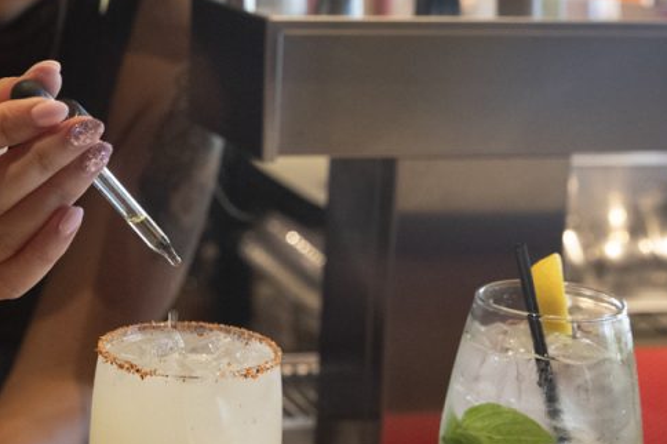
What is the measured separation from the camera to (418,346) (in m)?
1.30

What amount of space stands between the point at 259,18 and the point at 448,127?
163mm

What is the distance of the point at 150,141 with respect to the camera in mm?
1445

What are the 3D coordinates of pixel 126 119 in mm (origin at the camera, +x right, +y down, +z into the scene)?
(-193, -95, 1469)

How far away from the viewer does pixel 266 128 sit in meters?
1.10

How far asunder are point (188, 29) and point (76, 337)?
29cm

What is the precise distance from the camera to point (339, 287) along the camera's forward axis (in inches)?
52.9

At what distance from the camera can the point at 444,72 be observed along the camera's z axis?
1.15 metres

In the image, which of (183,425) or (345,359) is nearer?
(183,425)

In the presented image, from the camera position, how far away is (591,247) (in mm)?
1953

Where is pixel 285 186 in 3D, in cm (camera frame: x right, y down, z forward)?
(-6, -5, 207)

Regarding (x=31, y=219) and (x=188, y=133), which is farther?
(x=188, y=133)

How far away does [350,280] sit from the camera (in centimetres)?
132

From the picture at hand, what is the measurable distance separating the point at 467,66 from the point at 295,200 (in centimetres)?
93

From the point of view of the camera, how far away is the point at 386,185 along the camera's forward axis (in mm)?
1272

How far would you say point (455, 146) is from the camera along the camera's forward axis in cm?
117

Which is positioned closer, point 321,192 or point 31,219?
point 31,219

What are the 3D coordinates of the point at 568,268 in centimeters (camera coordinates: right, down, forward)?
(26, 5, 185)

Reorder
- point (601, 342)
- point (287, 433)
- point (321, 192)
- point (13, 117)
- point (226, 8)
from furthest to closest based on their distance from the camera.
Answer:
point (321, 192) > point (287, 433) > point (226, 8) > point (601, 342) > point (13, 117)

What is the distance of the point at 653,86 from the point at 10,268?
0.57 metres

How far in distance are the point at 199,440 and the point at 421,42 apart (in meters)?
0.45

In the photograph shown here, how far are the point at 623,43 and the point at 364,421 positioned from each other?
37 centimetres

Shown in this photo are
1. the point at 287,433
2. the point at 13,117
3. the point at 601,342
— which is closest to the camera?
the point at 13,117
